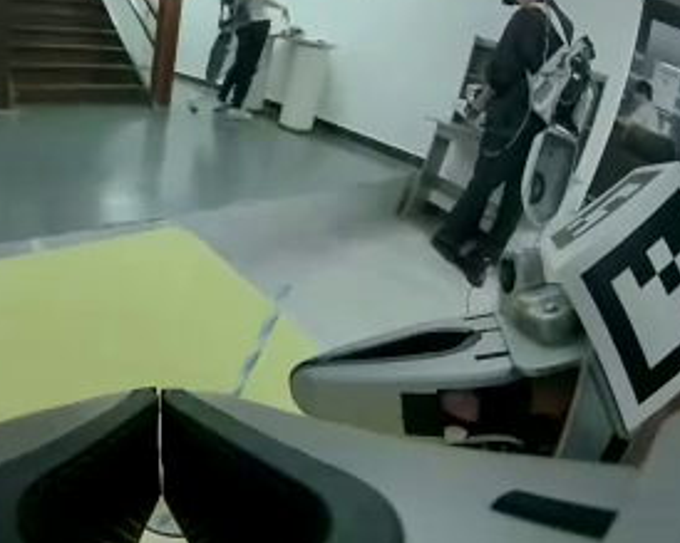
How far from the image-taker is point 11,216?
0.96 m

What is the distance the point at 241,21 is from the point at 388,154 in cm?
159.5

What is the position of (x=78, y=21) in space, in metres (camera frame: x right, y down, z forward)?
(-2.219, -2.369, 2.403)

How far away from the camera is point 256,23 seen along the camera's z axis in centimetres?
257.3

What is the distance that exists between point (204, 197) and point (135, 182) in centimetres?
33.8

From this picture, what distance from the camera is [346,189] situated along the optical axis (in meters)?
2.23

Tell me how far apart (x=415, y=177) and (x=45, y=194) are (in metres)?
2.36

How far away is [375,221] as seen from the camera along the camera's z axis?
2673 millimetres

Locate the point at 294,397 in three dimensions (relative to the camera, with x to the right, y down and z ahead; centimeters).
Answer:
(-2.1, 6.7, 20.4)

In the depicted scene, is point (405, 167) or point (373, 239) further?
point (405, 167)

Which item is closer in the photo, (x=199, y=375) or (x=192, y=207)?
(x=199, y=375)

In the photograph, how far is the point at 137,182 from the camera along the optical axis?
150.6 cm

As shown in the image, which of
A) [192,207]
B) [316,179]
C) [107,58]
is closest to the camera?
[192,207]

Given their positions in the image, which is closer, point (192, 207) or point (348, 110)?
point (192, 207)

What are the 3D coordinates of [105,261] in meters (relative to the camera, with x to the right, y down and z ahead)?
(-0.291, -0.005, 0.418)

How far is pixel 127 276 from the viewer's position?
41.6 centimetres

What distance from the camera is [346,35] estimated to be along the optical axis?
297.7 centimetres

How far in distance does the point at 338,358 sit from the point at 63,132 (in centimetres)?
233.2

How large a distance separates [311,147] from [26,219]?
2115 mm

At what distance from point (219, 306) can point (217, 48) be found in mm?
3010

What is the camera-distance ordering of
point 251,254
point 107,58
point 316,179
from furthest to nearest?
point 107,58, point 316,179, point 251,254

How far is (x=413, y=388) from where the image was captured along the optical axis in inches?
6.85

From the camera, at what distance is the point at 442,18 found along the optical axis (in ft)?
8.56
